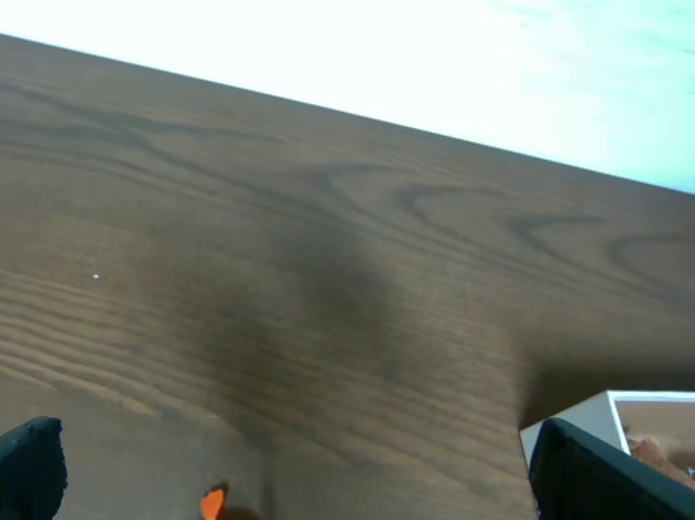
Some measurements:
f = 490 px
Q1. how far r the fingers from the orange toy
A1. The orange toy is 9.9 inches away.

